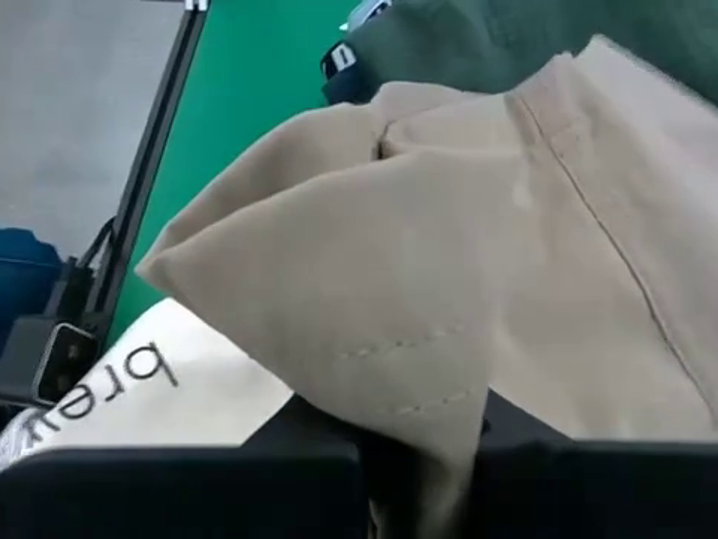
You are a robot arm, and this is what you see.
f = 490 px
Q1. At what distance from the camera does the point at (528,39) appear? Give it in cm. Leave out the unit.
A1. 27.3

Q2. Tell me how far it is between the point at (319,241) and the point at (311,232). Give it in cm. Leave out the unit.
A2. 0.2

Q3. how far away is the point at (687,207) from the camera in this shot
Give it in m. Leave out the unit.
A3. 0.217

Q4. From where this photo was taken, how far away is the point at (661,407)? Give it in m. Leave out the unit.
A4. 0.202

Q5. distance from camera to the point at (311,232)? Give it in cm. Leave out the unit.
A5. 7.2

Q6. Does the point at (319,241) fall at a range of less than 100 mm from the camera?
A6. yes

